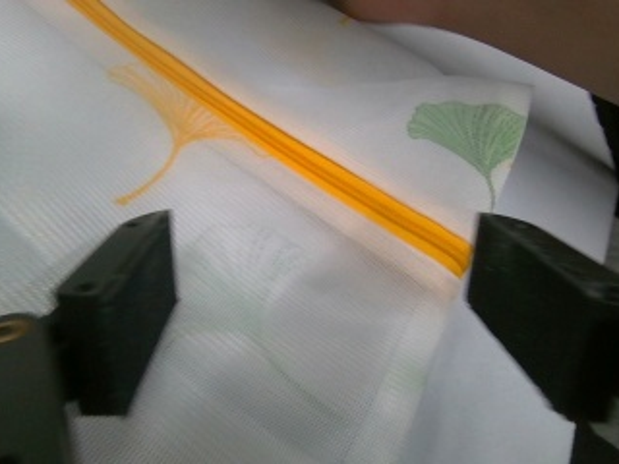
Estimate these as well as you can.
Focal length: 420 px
What's the depth to the surface at 345,200 (meters)? Estimated at 0.135m.
What's the depth to the surface at 262,389 (meters)? Estimated at 0.104m.
What's the depth to the surface at 264,124 (meters)? Estimated at 0.143m.
What's the depth to the surface at 236,391 (meters)? Estimated at 0.102m.
What's the depth to the surface at 68,18 (meters)? Estimated at 0.139m.
What's the depth to the surface at 18,159 (meters)? Estimated at 0.109m.
How much distance separates the camera from the surface at 387,229 (meters)? Around 0.131m.
Say how far the surface at 68,18 is from the surface at 236,391. I need it in meters. 0.136m or so.
